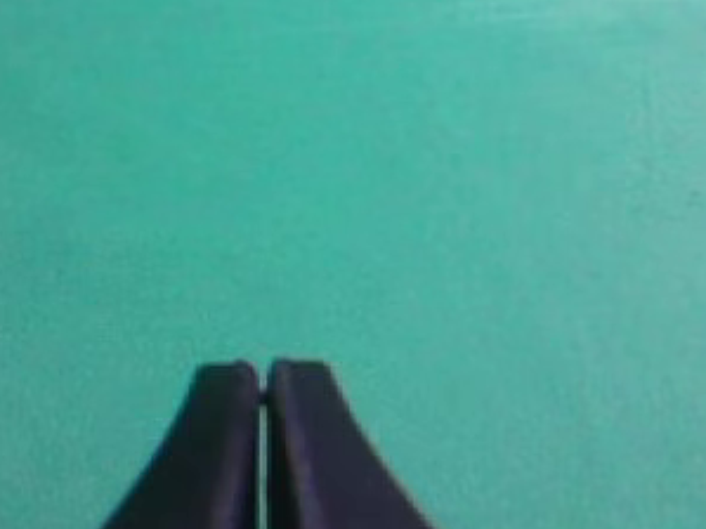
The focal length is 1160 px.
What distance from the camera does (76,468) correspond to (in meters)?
0.270

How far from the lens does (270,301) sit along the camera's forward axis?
30.2cm

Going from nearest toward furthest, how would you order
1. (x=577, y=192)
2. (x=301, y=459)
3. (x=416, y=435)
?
(x=301, y=459)
(x=416, y=435)
(x=577, y=192)

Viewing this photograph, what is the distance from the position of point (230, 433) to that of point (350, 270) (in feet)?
0.688

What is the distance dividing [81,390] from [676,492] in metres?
0.139

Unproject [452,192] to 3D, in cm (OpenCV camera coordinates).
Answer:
(2.8, -2.0, 33.0)

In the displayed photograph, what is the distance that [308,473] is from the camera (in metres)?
0.094

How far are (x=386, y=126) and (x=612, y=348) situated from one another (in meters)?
0.094

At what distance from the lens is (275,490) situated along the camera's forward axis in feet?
0.313

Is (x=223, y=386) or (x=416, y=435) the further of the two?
(x=416, y=435)

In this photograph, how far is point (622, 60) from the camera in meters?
0.370

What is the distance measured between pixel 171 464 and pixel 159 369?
0.195 m

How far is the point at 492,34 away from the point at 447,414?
14.5 cm

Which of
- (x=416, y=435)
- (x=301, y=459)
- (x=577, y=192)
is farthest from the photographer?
(x=577, y=192)

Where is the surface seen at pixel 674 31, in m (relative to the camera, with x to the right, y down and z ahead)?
(0.103, -0.075, 0.381)

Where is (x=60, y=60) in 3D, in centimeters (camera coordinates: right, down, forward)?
(-9.3, -6.5, 36.0)

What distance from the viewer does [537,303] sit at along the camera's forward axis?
12.04 inches

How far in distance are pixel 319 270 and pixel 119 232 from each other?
0.057 metres

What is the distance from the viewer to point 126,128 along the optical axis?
1.122 ft

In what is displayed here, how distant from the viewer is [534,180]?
33.4cm

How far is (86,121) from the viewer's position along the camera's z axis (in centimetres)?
34.3

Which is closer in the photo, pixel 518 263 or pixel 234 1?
pixel 518 263

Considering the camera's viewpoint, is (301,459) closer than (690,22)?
Yes
